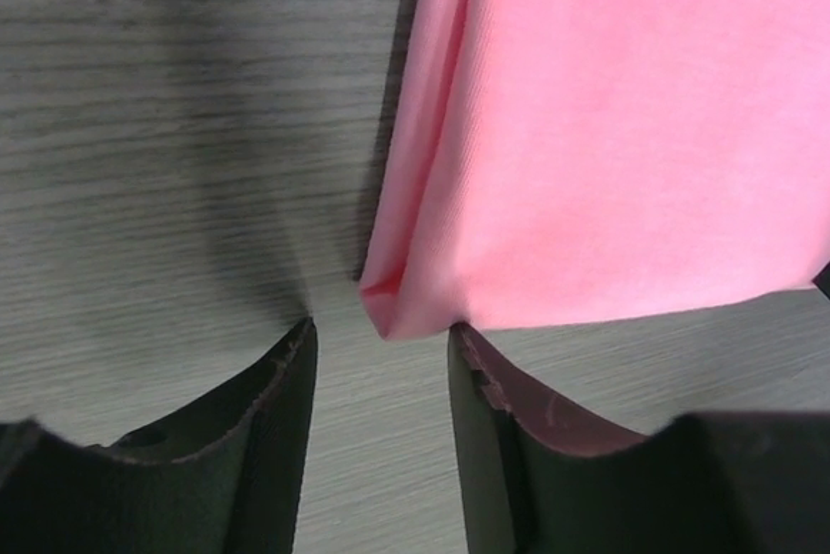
left/right distance from the fingertips to the pink cloth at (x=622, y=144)
I need it in m.
Answer:
right: 0.059
The pink cloth — how far ahead of the fingertips along the approach axis? I need it in m. Digits only.
Answer:
0.029
